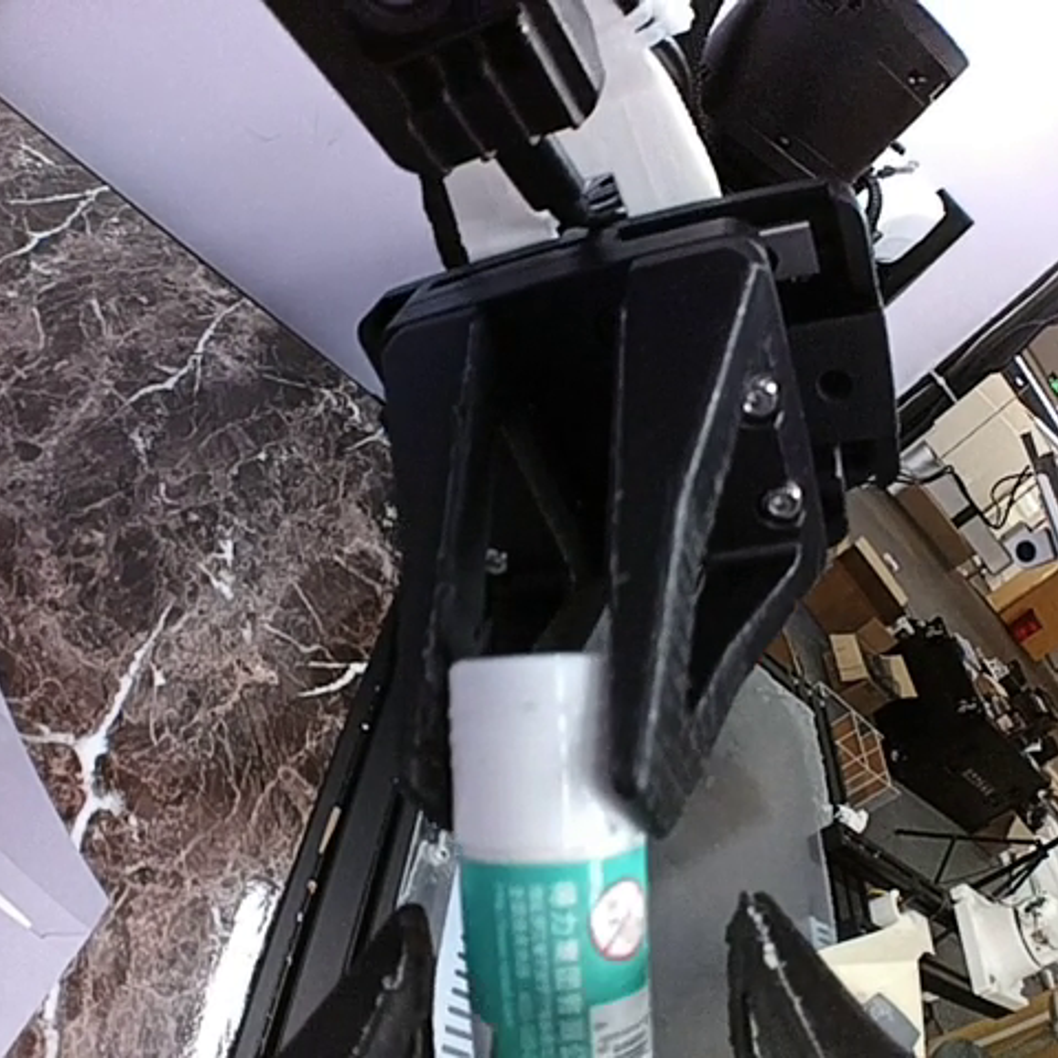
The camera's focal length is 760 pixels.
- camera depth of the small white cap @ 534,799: 79 millimeters
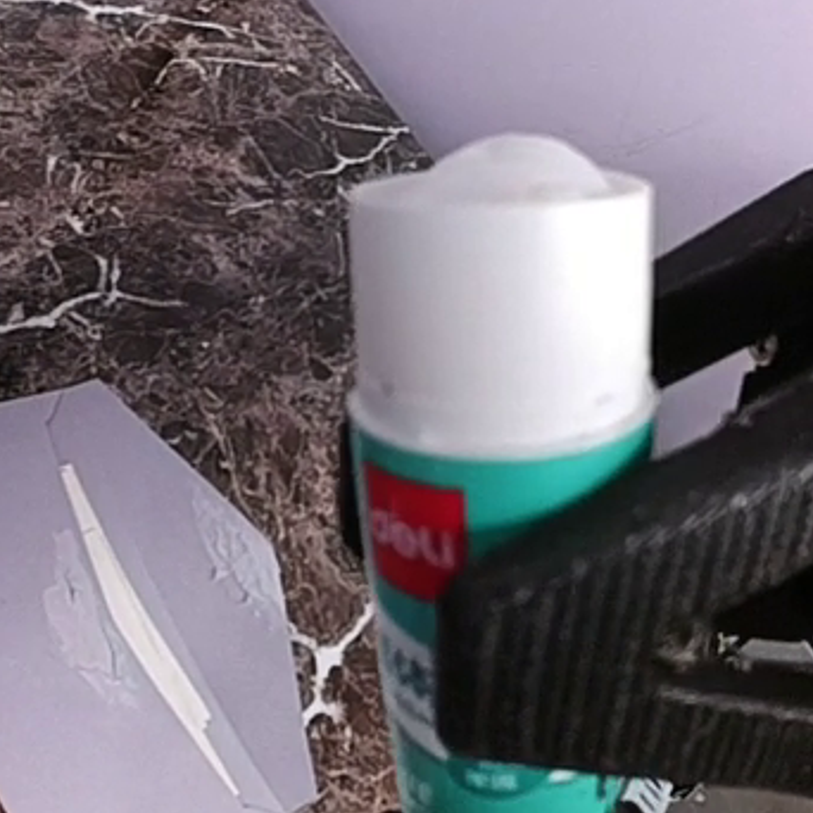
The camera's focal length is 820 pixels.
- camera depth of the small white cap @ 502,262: 52 millimeters
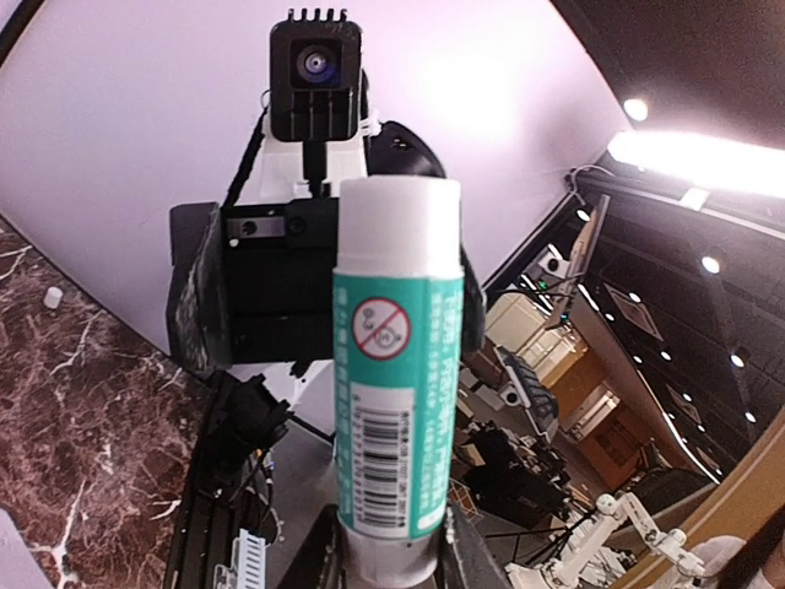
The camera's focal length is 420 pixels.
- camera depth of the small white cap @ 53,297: 486 millimeters
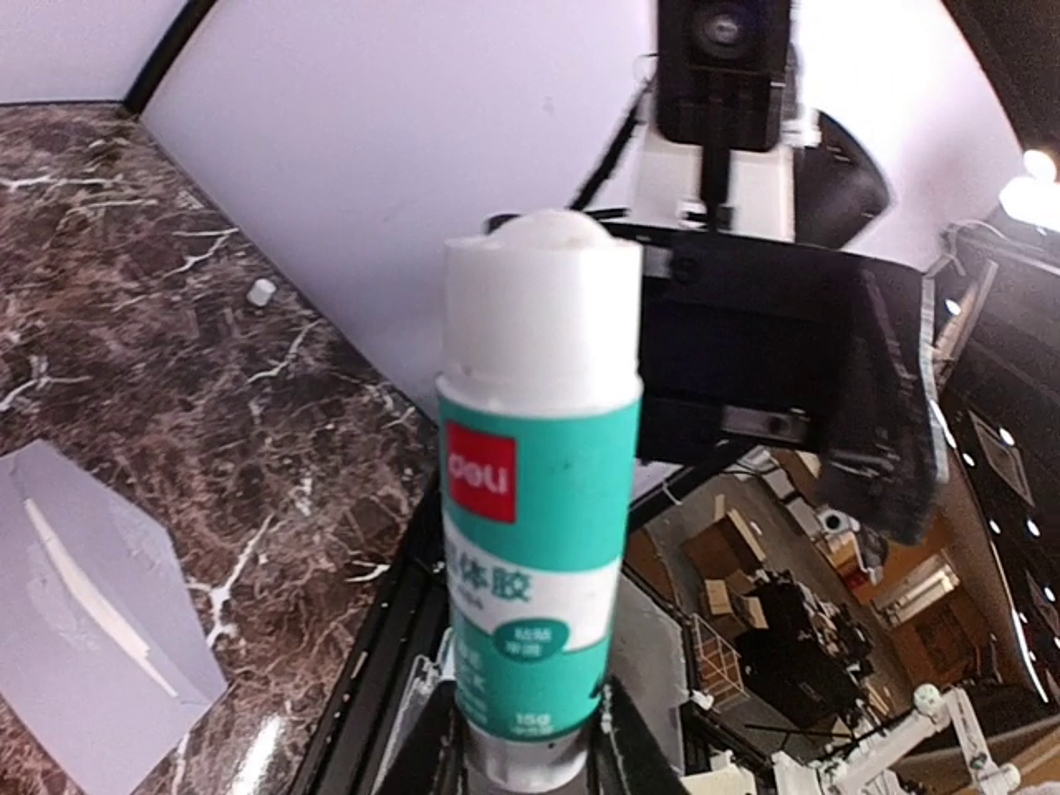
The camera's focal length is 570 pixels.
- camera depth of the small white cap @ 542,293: 54 millimeters
